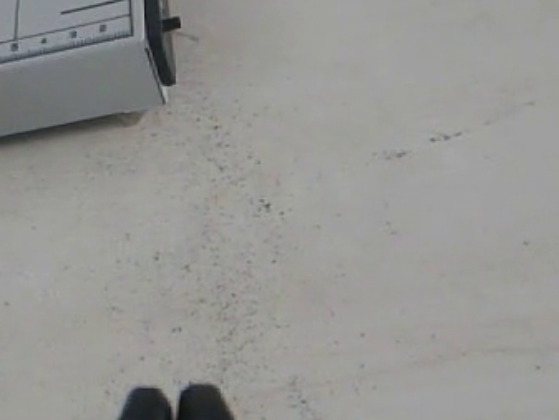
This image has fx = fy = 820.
How far from the camera would you say the point at (x=510, y=321) is, in millimeters? Answer in JSON.

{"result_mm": 228}

How far away does the point at (x=385, y=0) sit from the point where this was shot, in millimeters? Answer in JSON.

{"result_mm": 303}

Report the depth value at the point at (x=510, y=173). In millimeters, please. Answer in JSON.

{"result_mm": 254}

Where along the depth axis is the point at (x=539, y=70), counting from the camera, in millimeters? Answer in JSON.

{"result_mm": 275}

How far does the camera sit from the point at (x=315, y=273), in millimeters? Answer in JSON.

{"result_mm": 243}

